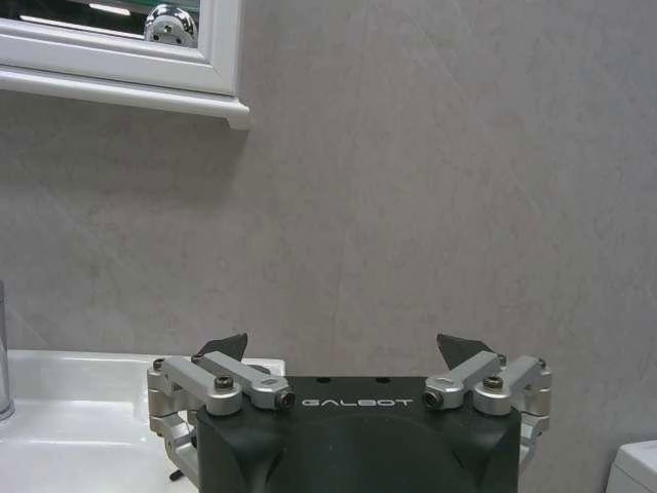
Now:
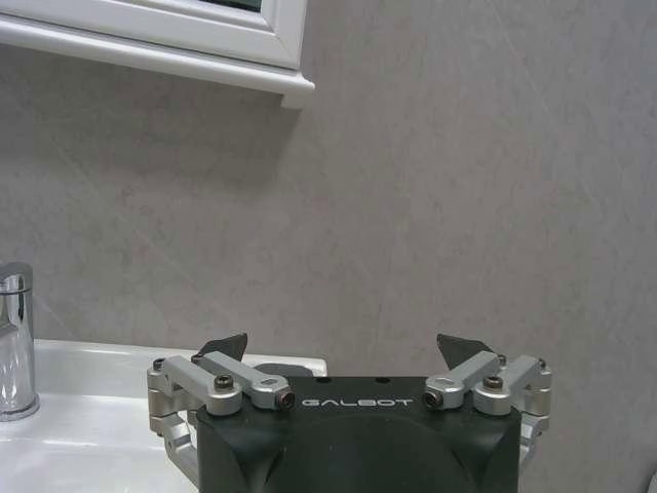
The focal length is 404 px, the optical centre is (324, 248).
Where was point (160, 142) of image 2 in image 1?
[121, 164]
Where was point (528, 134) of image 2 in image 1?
[464, 142]
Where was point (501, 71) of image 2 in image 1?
[434, 86]
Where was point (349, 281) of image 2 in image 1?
[304, 286]
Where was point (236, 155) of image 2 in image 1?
[191, 173]
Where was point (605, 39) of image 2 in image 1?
[528, 54]
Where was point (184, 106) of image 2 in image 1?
[141, 131]
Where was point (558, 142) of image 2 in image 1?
[494, 149]
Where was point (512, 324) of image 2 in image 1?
[463, 321]
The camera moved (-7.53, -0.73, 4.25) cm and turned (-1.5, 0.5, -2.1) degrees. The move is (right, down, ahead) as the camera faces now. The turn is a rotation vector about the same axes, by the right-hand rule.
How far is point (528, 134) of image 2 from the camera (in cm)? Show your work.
Match in image 1: (464, 142)
Lens distortion: small
With the camera's turn undone = (464, 142) rotated by (1.5, -0.5, 2.1) degrees = (465, 136)
Parallax in x = 465 - 528 = -63 px
Pixels from centre = 465 - 324 = 141 px
Depth = (focal length * move right - pixels from centre * move ahead) / parallax = (404 * (-7.53) - 141 * 4.25) / (-63) = (-3042.12 - 599.25) / (-63) = -3641.37 / (-63) = 57.8 cm
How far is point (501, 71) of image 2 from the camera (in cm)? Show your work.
Match in image 1: (434, 86)
Lens distortion: small
With the camera's turn undone = (434, 86) rotated by (1.5, -0.5, 2.1) degrees = (437, 78)
Parallax in x = 437 - 501 = -64 px
Pixels from centre = 437 - 324 = 113 px
Depth = (focal length * move right - pixels from centre * move ahead) / parallax = (404 * (-7.53) - 113 * 4.25) / (-64) = (-3042.12 - 480.25) / (-64) = -3522.37 / (-64) = 55.0 cm
